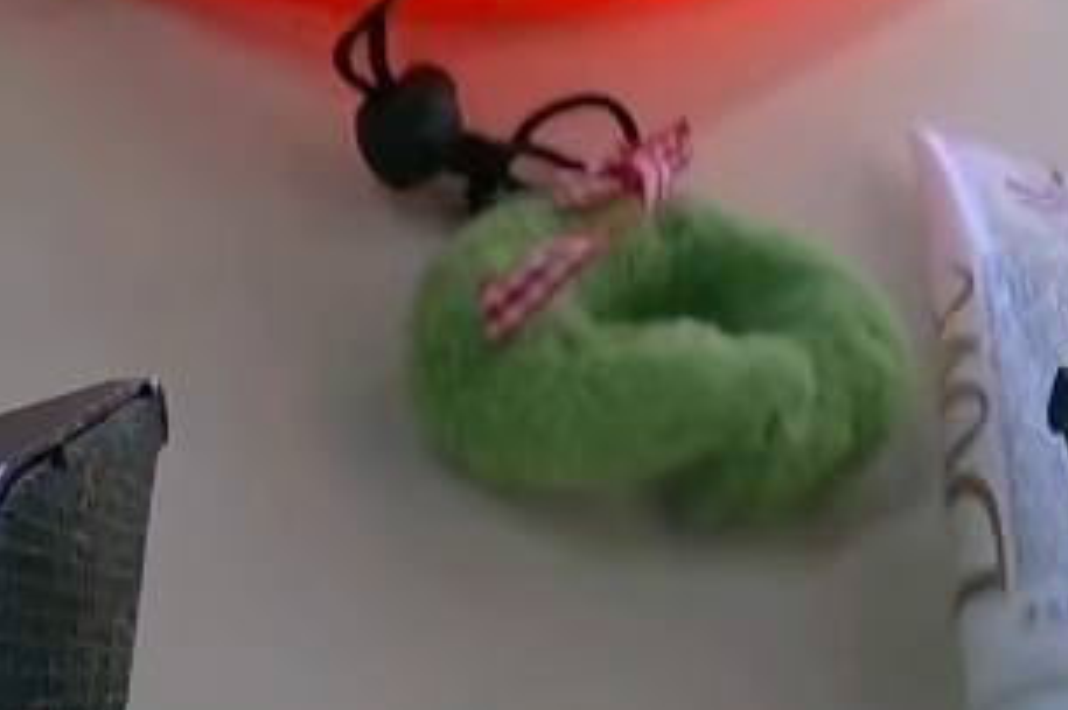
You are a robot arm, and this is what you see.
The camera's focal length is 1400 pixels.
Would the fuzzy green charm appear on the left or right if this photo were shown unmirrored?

right

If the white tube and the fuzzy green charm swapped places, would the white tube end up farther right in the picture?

no

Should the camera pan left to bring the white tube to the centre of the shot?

no

